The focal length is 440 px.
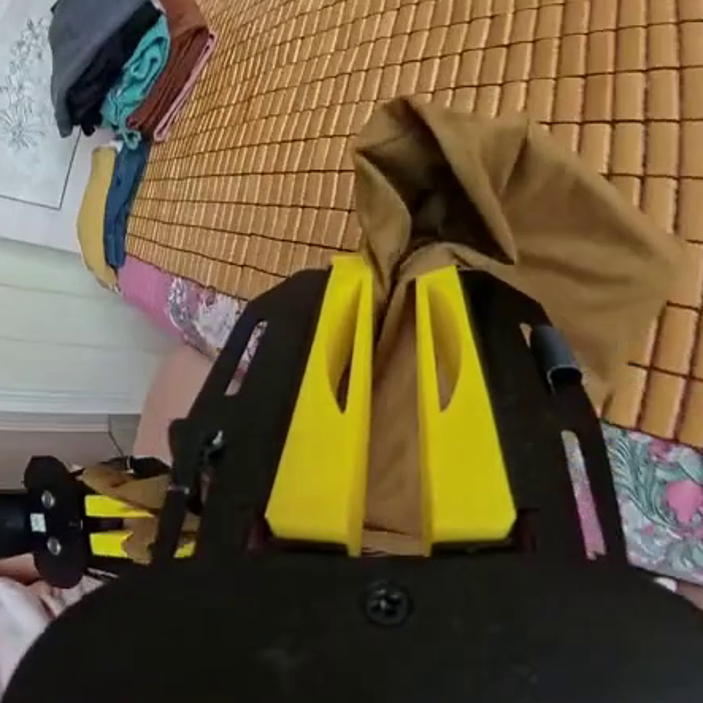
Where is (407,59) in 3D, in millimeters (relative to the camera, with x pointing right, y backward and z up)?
(53, -377, 289)

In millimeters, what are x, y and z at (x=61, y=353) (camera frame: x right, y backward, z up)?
(-1003, -1379, -48)

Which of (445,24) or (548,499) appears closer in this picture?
(548,499)

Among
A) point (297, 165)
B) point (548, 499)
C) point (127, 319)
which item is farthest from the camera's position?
point (127, 319)

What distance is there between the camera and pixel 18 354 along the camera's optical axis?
1.27 m

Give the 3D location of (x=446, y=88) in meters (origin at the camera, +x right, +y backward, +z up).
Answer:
(0.084, -0.343, 0.233)

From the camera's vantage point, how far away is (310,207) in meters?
0.46

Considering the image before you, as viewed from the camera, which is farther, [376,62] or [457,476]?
[376,62]

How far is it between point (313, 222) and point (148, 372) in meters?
1.42

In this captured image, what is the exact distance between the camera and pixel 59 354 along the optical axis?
137.9 centimetres

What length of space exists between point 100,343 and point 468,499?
1668 millimetres

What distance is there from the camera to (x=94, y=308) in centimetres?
138.4

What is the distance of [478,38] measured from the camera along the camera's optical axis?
12.53 inches

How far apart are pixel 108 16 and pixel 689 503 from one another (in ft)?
3.30

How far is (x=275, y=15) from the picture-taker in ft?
1.80

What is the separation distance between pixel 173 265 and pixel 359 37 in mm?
469

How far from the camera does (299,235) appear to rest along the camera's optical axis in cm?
47.3

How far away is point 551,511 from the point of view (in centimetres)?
6.3

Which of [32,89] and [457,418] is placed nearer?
[457,418]

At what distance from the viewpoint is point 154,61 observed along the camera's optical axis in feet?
2.11

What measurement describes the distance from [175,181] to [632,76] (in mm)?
739

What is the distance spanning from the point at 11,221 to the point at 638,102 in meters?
1.40

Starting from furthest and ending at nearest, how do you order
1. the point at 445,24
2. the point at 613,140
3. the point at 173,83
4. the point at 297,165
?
the point at 173,83 → the point at 297,165 → the point at 445,24 → the point at 613,140
